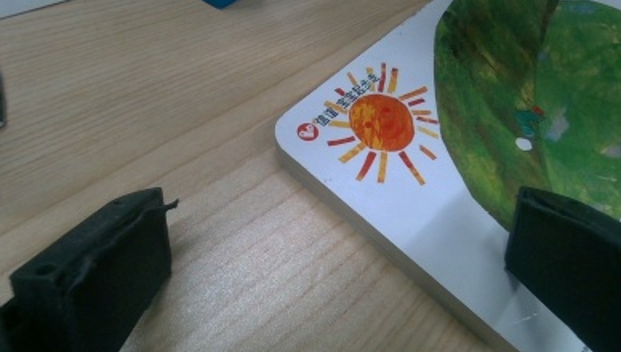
Prompt: camera to the flat picture book at (472, 109) distance pls
No need to be exact. Reply in plain English.
Response: 124 mm or so.

Prompt: Depth estimate for point (452, 247), please. No need to be exact. Reply in plain English.
Response: Roughly 99 mm from the viewpoint.

Prompt: Less than 49 mm from the camera: is that where point (372, 343) is? (Y/N)
Response: N

